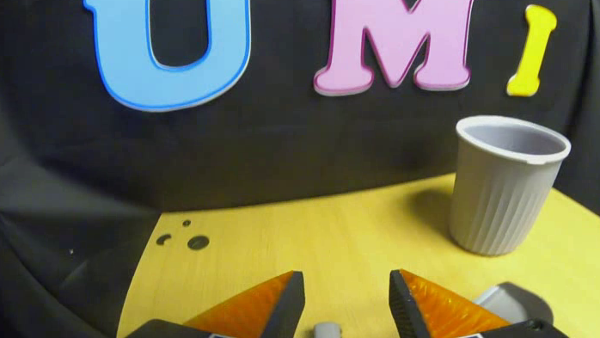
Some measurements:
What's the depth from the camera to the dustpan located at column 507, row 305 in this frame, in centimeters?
30.0

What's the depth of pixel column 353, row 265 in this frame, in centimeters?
48.3

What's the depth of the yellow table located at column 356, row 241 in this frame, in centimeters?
54.2

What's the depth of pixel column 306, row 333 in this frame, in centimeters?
36.0

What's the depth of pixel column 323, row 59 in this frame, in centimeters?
45.4

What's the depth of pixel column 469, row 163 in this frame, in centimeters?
37.9

